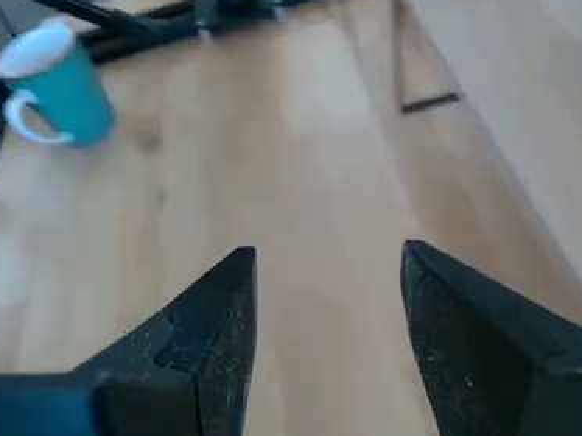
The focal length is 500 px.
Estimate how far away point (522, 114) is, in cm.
28.7
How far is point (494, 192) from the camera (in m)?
0.434
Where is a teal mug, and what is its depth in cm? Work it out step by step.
Pixel: (42, 64)
Opposite edges: (26, 33), (71, 144)
Apparent span = √((71 - 26)² + (144 - 33)²) = 120 px
Physical span ≈ 13.5 cm
Distance = focal length · physical span / apparent span = 500 · 13.5 / 120 = 56.2 cm
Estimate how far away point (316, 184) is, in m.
0.488
